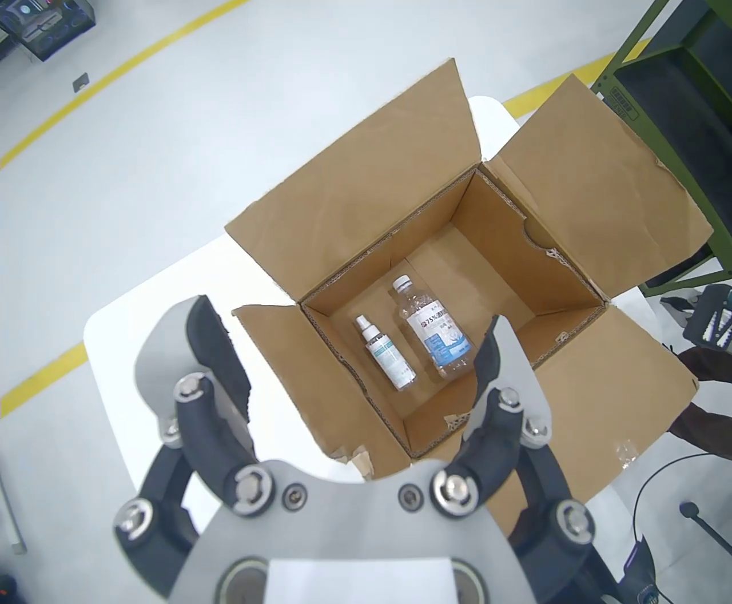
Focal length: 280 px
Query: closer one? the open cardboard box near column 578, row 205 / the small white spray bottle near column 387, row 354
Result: the open cardboard box
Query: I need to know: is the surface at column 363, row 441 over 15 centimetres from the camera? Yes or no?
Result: yes
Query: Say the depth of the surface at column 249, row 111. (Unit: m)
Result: 1.322 metres
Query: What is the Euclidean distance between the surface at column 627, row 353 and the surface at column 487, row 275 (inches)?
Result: 9.2 inches
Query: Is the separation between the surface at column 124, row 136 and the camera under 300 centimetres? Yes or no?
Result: yes
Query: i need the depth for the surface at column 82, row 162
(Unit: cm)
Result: 137.3 centimetres
